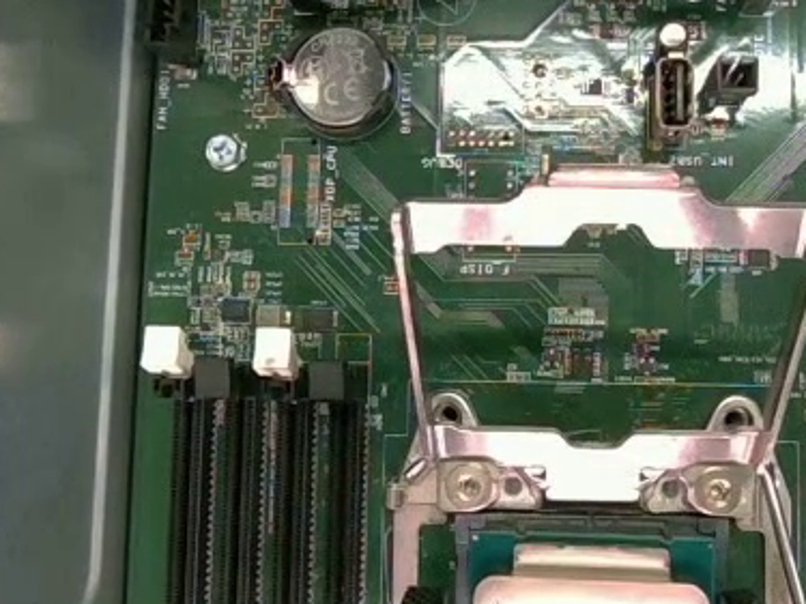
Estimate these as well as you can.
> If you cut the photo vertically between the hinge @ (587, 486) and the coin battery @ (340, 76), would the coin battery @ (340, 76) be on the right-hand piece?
No.
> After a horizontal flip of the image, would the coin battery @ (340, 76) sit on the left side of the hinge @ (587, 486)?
No.
